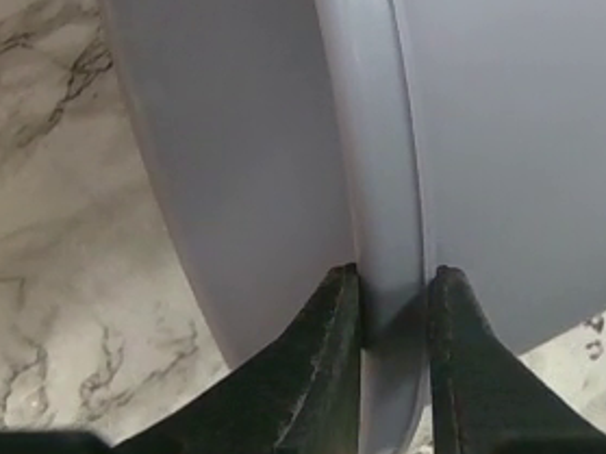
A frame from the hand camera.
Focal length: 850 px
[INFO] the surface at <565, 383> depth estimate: 15 inches.
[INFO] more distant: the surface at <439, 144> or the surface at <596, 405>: The surface at <596, 405>.
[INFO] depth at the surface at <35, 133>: 14 inches.
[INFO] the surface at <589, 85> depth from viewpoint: 5 inches.
